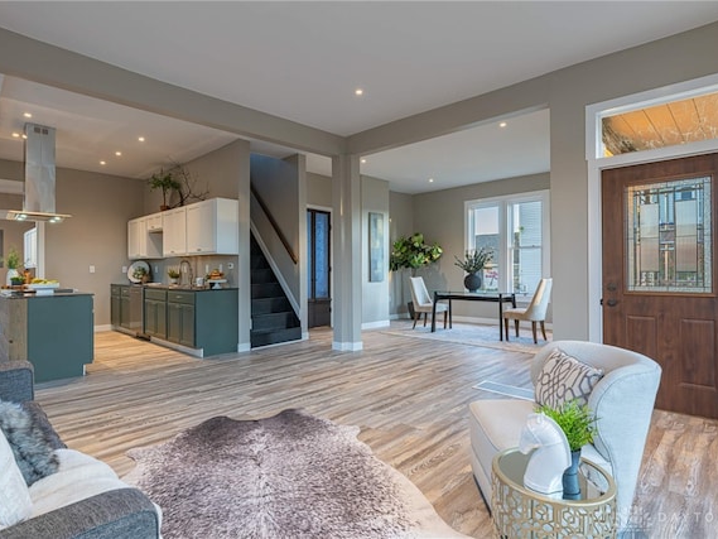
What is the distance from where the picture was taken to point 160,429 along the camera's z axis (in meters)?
2.97

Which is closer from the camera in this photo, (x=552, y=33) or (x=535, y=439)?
(x=535, y=439)

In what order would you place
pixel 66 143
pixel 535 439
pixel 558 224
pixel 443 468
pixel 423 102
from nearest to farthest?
pixel 535 439 < pixel 443 468 < pixel 558 224 < pixel 423 102 < pixel 66 143

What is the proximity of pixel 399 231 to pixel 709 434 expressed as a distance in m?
7.57

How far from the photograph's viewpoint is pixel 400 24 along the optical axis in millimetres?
3124

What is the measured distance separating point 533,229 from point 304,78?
619 centimetres

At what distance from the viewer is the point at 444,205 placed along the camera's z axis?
9.83 metres

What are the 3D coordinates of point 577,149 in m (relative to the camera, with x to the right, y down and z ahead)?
(1.98, -1.09, 3.76)

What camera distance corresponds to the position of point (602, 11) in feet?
9.84

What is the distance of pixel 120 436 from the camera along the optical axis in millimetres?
2859

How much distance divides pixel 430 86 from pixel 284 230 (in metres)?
3.73

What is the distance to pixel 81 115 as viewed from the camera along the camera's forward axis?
494 centimetres

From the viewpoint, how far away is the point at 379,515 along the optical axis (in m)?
1.93

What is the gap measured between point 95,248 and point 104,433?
6.05 metres

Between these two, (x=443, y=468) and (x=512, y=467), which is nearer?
(x=512, y=467)

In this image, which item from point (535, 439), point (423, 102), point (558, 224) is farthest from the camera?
point (423, 102)

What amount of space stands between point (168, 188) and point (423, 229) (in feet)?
19.2

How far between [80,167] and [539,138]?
7.87 m

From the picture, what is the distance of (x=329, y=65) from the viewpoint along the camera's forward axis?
12.2ft

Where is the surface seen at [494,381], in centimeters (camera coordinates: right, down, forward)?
(140, 117, 428)

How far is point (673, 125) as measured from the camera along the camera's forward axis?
3419 mm

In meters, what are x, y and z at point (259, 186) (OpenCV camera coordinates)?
(-1.90, -1.59, 7.77)

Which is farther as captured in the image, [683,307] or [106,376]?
[106,376]
